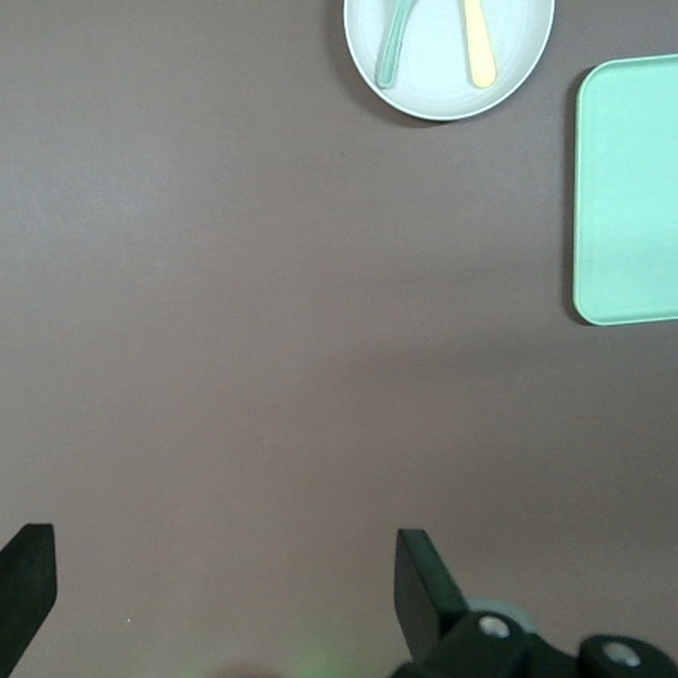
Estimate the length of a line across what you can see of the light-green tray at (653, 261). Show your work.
Actual size ≈ 26.6 cm
Opposite edges: (654, 57), (654, 319)
Size in the image = 319 - 57 = 262 px
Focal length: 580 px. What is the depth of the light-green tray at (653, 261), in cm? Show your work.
Distance = focal length * actual size / size in the image = 580 * 26.6 / 262 = 58.9 cm
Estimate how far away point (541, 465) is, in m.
0.66
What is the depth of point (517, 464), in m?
0.66
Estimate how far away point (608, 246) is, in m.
0.60
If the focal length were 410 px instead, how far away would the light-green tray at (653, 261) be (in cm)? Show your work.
Distance = focal length * actual size / size in the image = 410 * 26.6 / 262 = 41.6 cm
